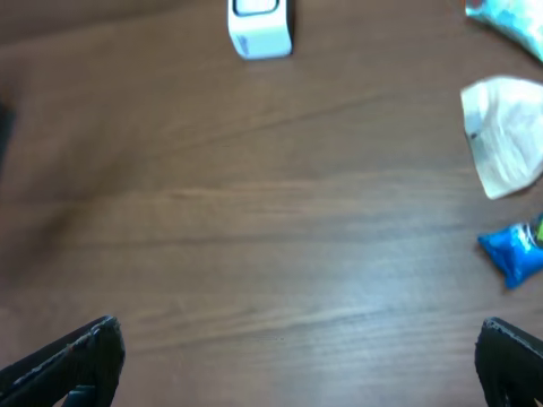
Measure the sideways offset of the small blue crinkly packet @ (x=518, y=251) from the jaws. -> About 8.5 inches to the right.
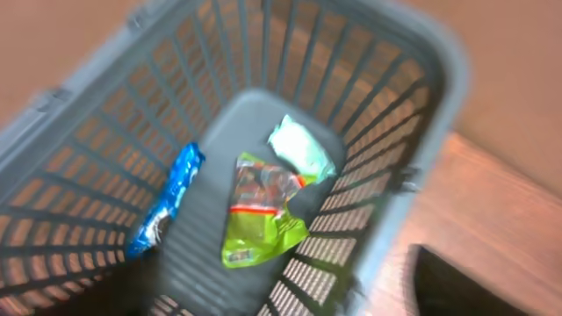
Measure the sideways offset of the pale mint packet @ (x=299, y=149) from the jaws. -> About 1.1 inches to the right.
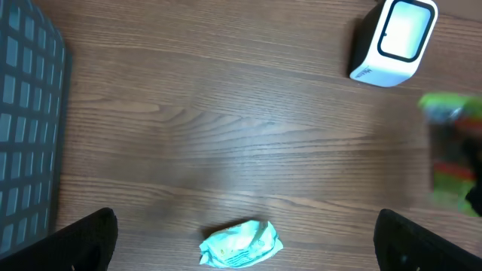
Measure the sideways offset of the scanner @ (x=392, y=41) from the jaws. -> About 9.0 inches to the right.
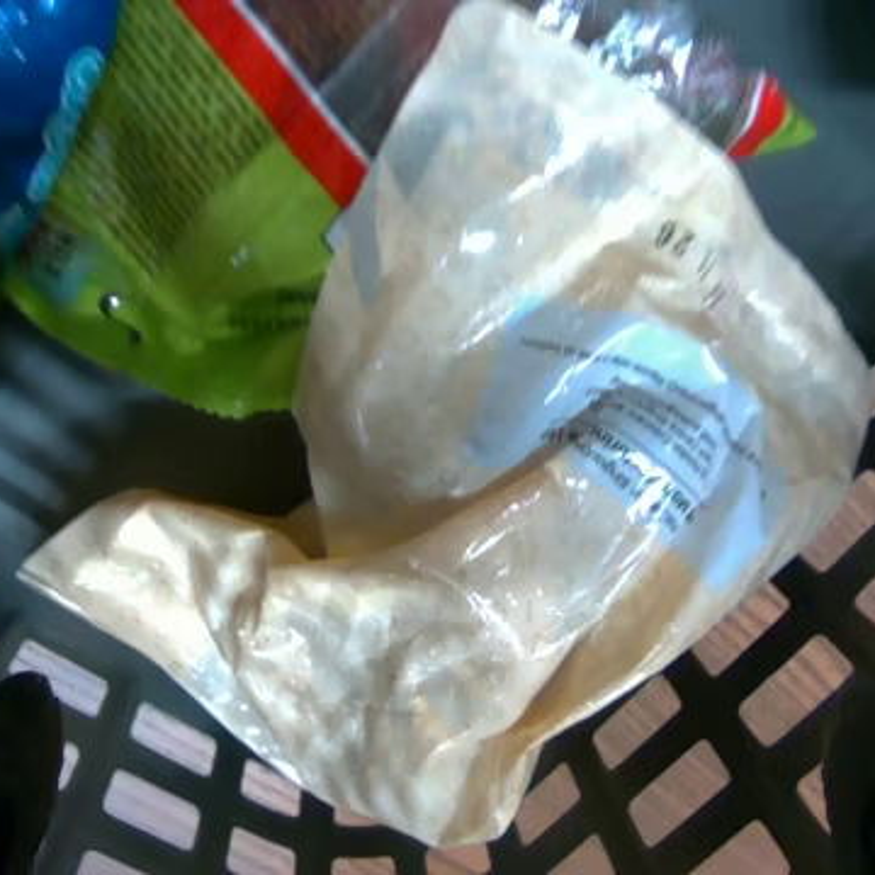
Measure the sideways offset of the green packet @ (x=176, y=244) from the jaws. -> About 1.9 inches to the left.
